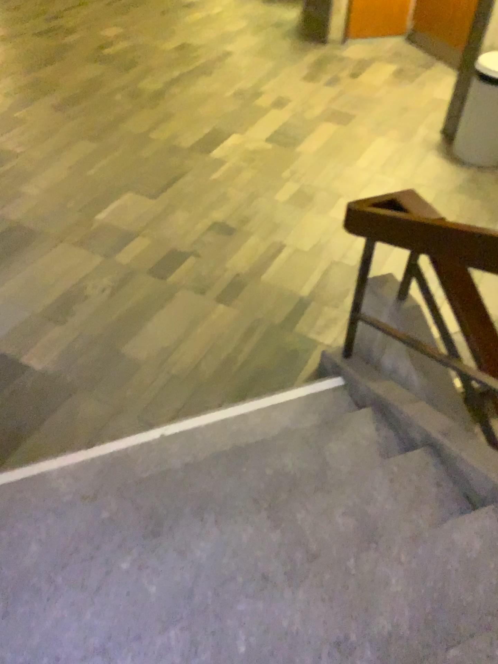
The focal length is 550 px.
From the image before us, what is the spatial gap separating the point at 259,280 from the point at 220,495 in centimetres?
166

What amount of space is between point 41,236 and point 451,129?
3317 millimetres

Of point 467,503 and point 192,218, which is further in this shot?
point 192,218

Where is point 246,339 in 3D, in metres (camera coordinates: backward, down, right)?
(-3.03, 0.08, -0.01)

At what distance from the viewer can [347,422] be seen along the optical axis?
2.39 m

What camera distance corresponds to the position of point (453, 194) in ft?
13.5

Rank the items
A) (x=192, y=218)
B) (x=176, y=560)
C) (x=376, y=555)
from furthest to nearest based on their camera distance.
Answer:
(x=192, y=218)
(x=176, y=560)
(x=376, y=555)

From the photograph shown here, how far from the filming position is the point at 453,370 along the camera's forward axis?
75.1 inches

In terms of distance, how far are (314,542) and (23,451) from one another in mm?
1430

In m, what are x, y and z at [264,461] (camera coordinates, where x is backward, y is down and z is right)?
(-2.15, 0.53, 0.06)

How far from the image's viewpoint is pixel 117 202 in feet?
13.1

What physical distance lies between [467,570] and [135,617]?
95 centimetres

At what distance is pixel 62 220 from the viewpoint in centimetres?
383

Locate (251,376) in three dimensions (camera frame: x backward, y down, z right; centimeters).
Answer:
(-283, 26, 2)

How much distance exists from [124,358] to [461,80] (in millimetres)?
3402

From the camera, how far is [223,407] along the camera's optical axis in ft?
8.73

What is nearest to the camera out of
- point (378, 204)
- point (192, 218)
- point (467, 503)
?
point (467, 503)

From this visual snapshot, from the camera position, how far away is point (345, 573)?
5.14 ft

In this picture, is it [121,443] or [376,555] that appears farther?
[121,443]

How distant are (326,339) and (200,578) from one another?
167 cm

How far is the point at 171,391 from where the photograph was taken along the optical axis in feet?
9.05

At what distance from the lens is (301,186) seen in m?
4.21

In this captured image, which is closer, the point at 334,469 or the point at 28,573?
the point at 28,573
